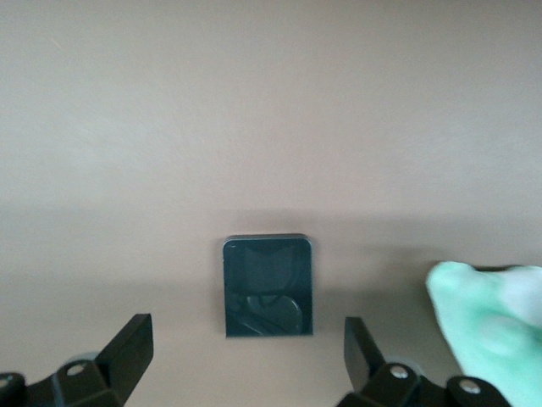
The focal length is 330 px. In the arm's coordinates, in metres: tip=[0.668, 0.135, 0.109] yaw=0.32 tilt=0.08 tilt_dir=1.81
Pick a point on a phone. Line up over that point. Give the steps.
Phone: at (268, 285)
Spot straight below the gripper: (258, 270)
Offset right in the image ~ 0.009 m
Offset up in the image ~ -0.014 m
Image right, in the arm's axes = (cos(yaw), sin(yaw)) = (cos(0.32), sin(0.32)) = (0.949, 0.315)
Image up, in the arm's axes = (-sin(yaw), cos(yaw)) = (-0.315, 0.949)
Move = offset right * image right + offset up * image up = 0.009 * (0.949, 0.315) + (-0.014) * (-0.315, 0.949) = (0.013, -0.010) m
Goal = tip + move = (0.668, 0.135) + (0.013, -0.010) = (0.681, 0.125) m
Length of the move = sqrt(0.013**2 + (-0.010)**2) = 0.016 m
Lined up already (within 0.02 m)? 0.016 < 0.02, so yes
